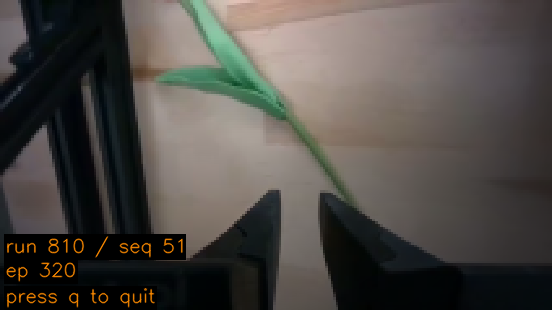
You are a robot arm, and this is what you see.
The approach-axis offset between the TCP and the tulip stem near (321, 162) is 7 cm.
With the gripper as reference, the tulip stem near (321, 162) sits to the right.
